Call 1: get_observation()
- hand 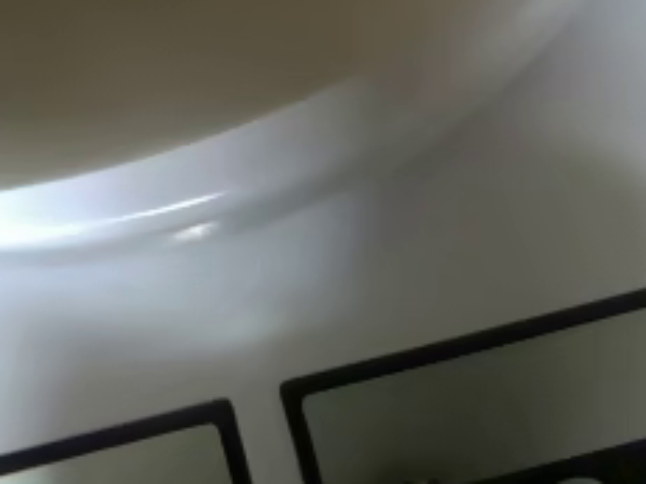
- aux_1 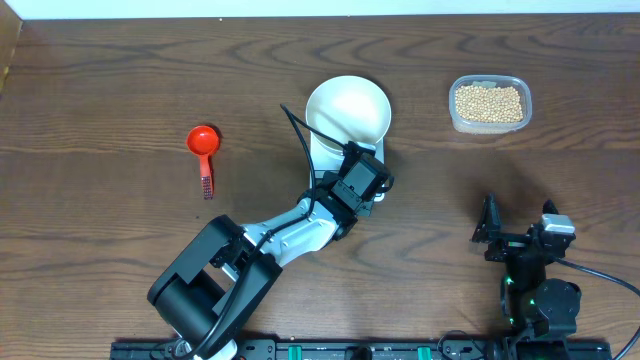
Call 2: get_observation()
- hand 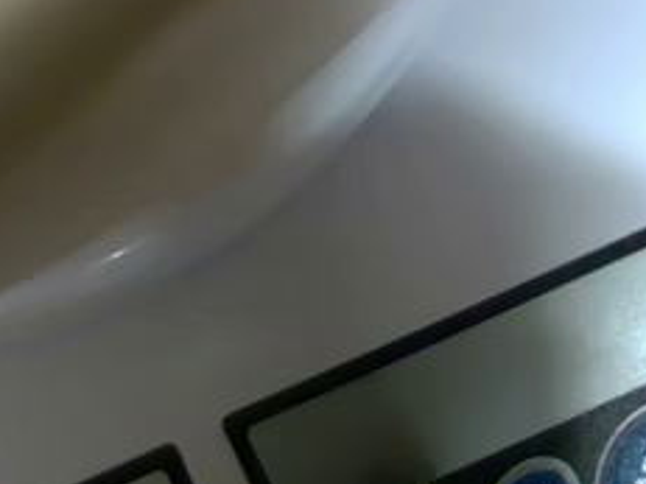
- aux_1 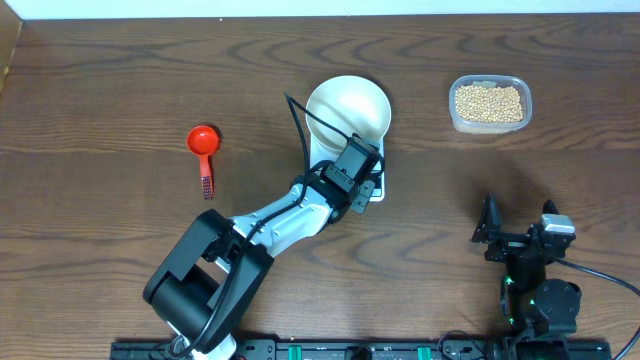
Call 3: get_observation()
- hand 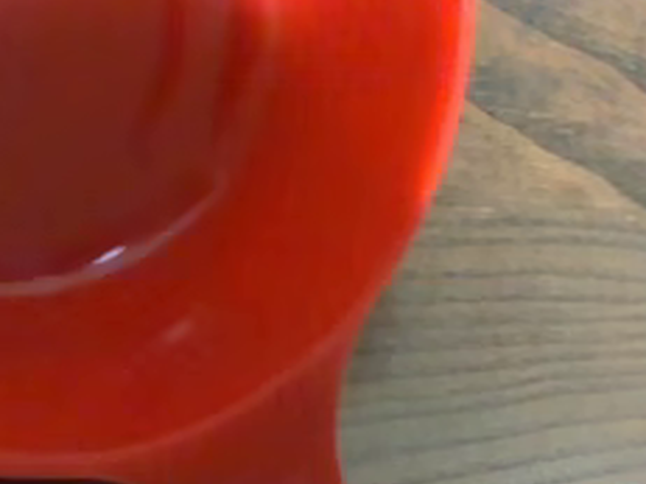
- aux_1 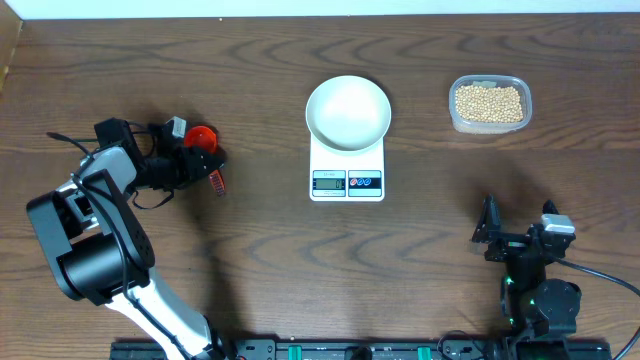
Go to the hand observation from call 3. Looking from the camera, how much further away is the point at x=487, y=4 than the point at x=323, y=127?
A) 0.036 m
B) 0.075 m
A)
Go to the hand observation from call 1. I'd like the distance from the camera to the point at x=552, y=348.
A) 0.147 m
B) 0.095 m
B)
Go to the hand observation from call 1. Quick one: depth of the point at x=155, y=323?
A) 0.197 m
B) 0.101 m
B)
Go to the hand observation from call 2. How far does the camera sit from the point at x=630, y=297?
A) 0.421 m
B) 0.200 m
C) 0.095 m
C)
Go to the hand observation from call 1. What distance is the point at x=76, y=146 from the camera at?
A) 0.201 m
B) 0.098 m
B)
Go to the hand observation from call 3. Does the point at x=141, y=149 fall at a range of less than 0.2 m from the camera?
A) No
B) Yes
B)
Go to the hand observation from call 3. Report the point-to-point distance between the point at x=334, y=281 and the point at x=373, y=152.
0.013 m
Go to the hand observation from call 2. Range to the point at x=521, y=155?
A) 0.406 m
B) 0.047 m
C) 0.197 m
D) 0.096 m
D)
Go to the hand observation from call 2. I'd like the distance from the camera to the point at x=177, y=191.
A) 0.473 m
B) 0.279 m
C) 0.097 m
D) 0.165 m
C)
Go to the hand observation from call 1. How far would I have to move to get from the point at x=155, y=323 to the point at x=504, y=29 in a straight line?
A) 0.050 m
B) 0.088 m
A)
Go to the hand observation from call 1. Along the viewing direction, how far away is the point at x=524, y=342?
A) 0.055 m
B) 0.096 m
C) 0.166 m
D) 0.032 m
B)
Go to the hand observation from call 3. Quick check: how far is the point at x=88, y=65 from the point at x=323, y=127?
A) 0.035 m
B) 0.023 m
B)
